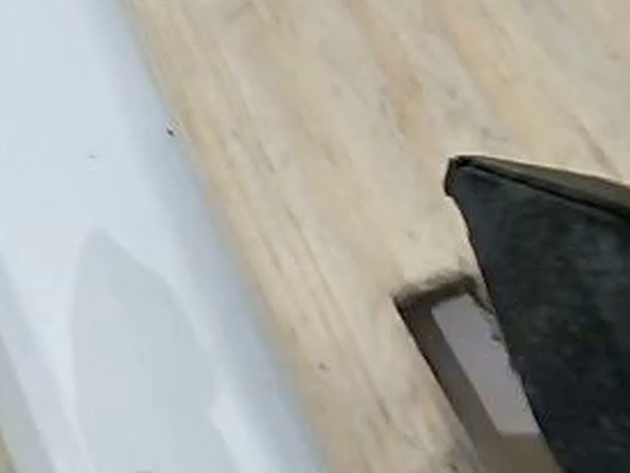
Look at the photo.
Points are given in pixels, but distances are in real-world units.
direct distance pixel (69, 362)–pixel (106, 302)	15 millimetres
pixel (69, 362) depth	151 millimetres
pixel (475, 133) camera depth	146 millimetres
pixel (350, 161) z distance from camera	146 millimetres
